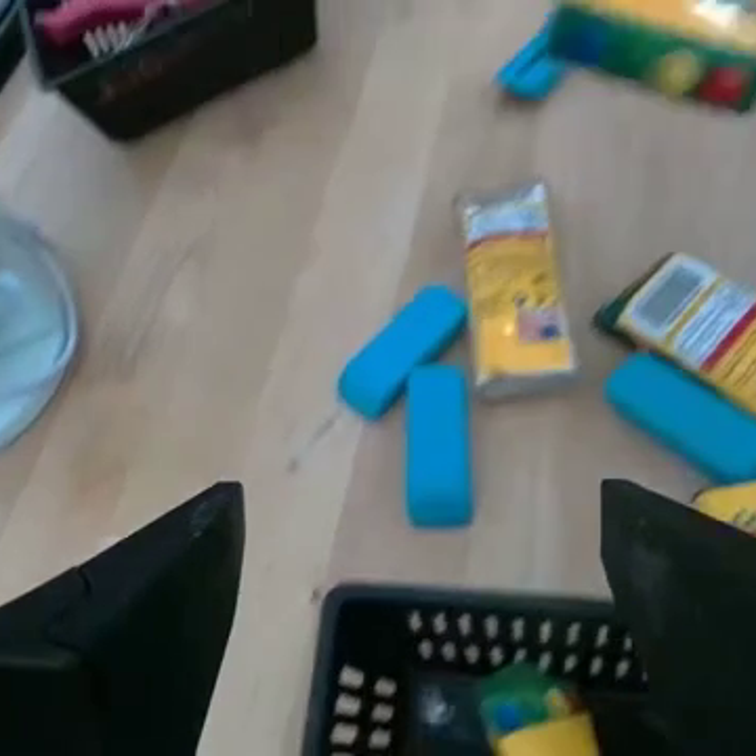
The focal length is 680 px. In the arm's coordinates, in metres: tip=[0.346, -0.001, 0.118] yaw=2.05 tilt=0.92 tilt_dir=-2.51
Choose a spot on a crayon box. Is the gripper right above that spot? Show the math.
Crayon box: at (526, 710)
Going straight down, the gripper lands at: (456, 619)
Error right in the image ≈ 0.016 m
Error up in the image ≈ -0.019 m
Image right, in the arm's axes = (cos(yaw), sin(yaw)) = (cos(2.05), sin(2.05)) = (-0.461, 0.887)
Image up, in the arm's axes = (-sin(yaw), cos(yaw)) = (-0.887, -0.461)
Move = error right × image right + error up × image up = 0.016 × (-0.461, 0.887) + (-0.019) × (-0.887, -0.461) = (0.009, 0.023) m
Goal = tip + move = (0.346, -0.001) + (0.009, 0.023) = (0.355, 0.022) m
Distance to move = √(0.009² + 0.023²) = 0.025 m
Lined up (within 0.02 m)? 0.025 ≥ 0.02, so no
